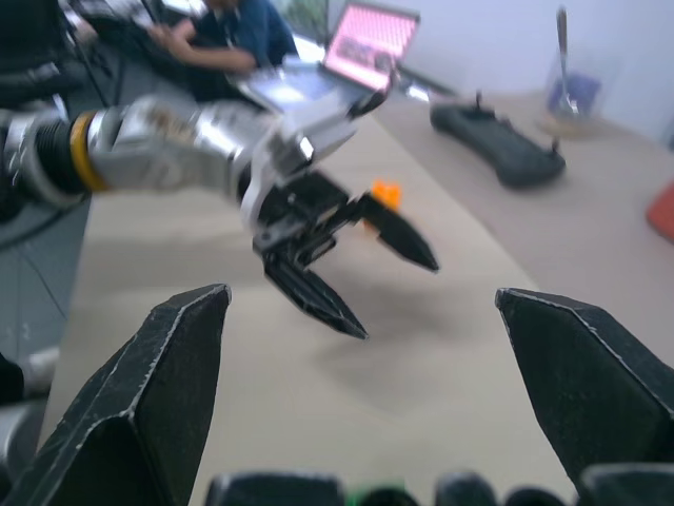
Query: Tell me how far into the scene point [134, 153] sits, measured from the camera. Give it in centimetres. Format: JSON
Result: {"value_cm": 30.2}
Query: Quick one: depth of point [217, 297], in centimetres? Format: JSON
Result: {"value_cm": 9.2}
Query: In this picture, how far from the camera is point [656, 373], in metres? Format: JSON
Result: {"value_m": 0.062}
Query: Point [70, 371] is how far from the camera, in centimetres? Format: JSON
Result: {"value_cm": 27.9}
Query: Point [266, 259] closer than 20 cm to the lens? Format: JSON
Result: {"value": false}
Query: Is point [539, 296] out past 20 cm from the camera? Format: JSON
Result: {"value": false}
